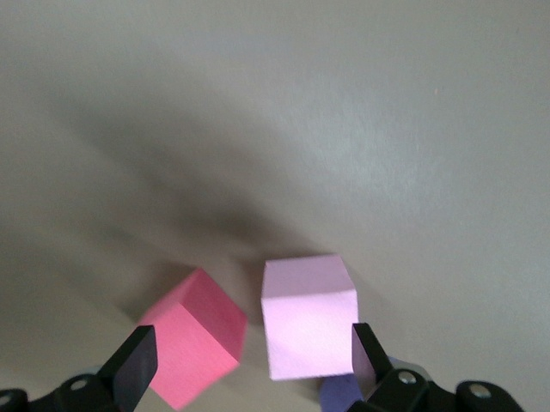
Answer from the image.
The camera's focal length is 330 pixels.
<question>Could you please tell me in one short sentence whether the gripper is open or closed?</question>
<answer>The gripper is open, with its two black fingers spread apart.</answer>
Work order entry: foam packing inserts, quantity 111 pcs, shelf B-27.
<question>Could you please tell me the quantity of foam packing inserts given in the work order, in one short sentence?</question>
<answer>The work order gives a quantity of 111 pcs.</answer>
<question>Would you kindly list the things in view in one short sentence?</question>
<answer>In view are a pinkish-red block, a pale lilac block, a partly hidden blue block, two black gripper fingers and a plain greyish surface.</answer>
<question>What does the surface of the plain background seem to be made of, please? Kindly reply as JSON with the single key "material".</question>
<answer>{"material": "smooth, slightly glossy material, possibly painted or laminated"}</answer>
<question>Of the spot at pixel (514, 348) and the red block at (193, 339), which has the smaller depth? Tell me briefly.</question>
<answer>I'd say the red block at (193, 339).</answer>
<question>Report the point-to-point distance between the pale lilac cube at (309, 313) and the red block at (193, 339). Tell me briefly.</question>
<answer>Around 7.9 centimetres, point to point.</answer>
